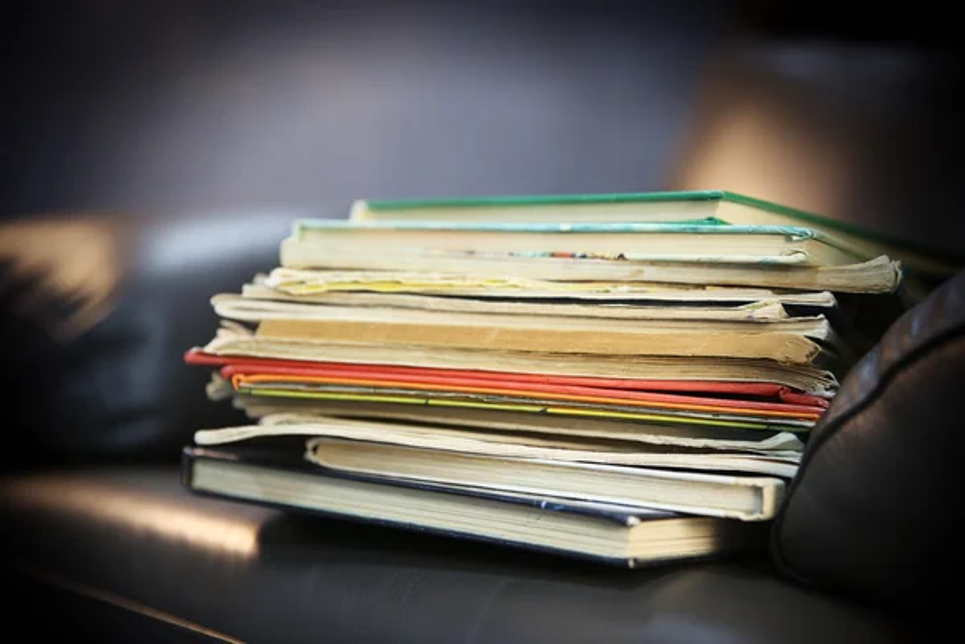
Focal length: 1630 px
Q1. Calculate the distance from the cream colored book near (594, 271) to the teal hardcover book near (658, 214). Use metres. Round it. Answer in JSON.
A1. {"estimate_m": 0.04}

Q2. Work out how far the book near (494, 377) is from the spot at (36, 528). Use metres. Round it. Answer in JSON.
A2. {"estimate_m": 0.27}

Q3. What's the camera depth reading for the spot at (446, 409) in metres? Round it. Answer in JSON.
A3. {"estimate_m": 0.74}

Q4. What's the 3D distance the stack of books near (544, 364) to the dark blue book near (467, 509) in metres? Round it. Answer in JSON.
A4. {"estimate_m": 0.08}

